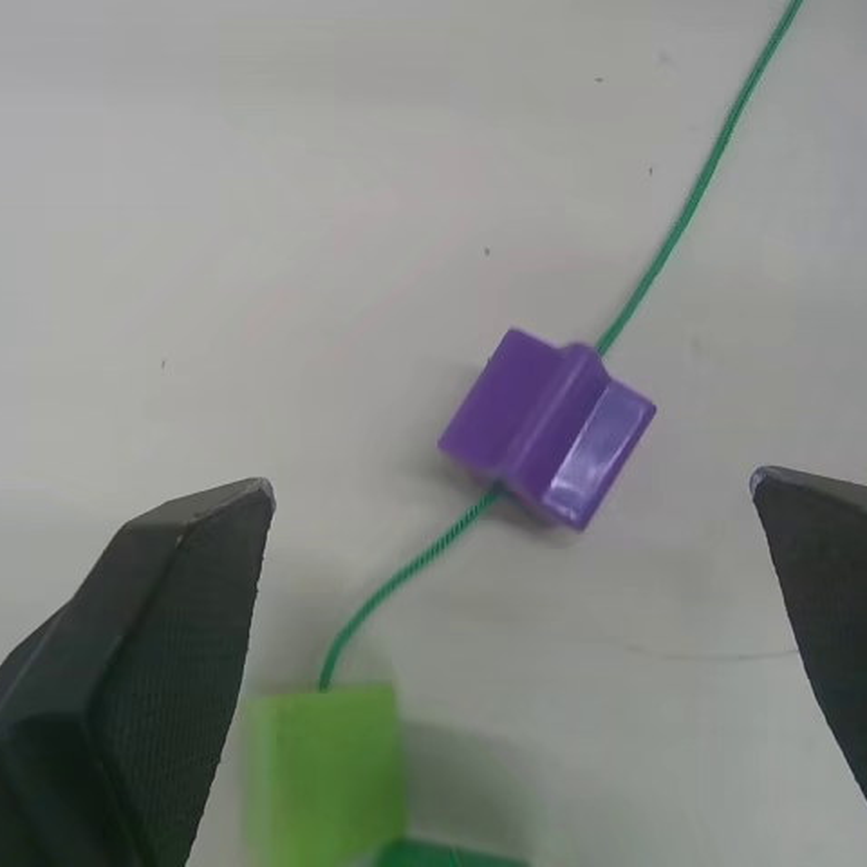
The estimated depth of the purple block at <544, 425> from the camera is 5 inches.
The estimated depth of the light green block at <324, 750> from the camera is 5 inches.
